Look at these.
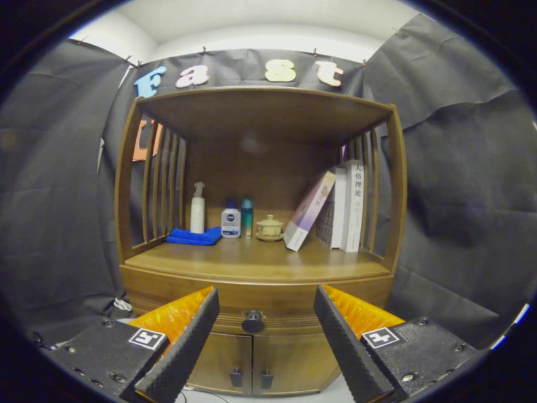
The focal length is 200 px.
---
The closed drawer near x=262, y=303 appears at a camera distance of 29.5 cm.
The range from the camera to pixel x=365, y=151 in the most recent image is 45.7 cm.
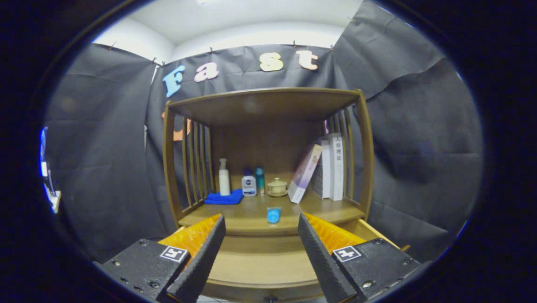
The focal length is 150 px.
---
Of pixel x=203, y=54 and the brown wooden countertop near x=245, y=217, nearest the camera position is the brown wooden countertop near x=245, y=217.
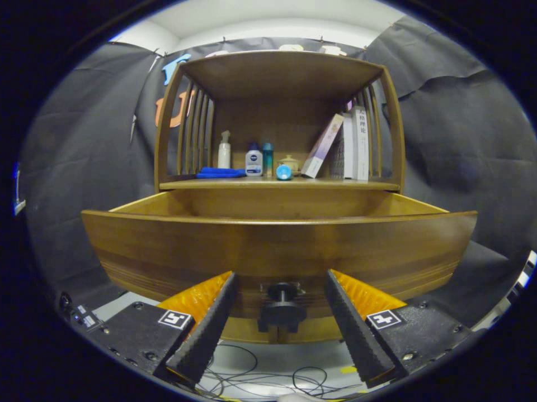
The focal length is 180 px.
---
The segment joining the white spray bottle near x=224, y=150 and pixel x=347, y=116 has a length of 43.9 cm.
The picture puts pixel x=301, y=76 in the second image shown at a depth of 116.6 cm.
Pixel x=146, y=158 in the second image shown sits 92.6 cm from the camera.
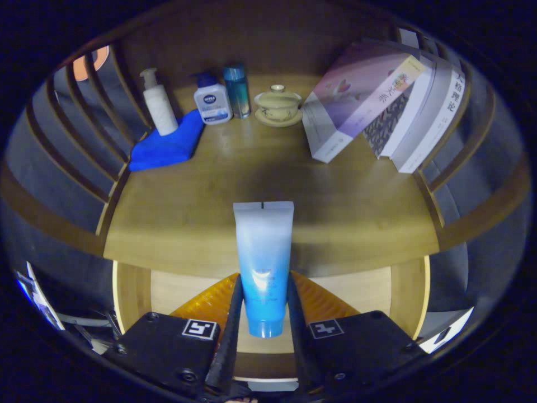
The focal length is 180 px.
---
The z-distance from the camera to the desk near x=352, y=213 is 21.0 cm.
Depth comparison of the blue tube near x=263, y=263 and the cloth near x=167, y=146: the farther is the cloth.
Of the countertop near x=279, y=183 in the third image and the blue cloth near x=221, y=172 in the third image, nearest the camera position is the countertop.
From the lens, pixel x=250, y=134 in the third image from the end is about 67.8 cm away.
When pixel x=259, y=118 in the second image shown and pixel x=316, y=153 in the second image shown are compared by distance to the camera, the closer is pixel x=316, y=153 in the second image shown.
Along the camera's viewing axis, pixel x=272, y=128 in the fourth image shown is 30.7 cm out.
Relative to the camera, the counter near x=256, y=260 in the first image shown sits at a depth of 40.0 cm.
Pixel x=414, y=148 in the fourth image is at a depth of 18.9 cm.
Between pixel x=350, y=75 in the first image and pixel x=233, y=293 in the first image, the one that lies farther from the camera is pixel x=350, y=75 in the first image.
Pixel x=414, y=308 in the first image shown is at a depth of 59.3 cm.
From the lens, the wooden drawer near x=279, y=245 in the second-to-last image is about 14.2 cm away.
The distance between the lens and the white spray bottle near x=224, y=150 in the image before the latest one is 61.4 cm.
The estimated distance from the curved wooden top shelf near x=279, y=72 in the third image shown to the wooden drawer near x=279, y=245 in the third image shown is 54.4 cm.
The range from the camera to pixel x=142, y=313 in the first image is 28.7 cm.
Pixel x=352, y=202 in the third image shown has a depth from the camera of 38.5 cm.
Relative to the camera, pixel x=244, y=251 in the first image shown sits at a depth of 45.9 cm.
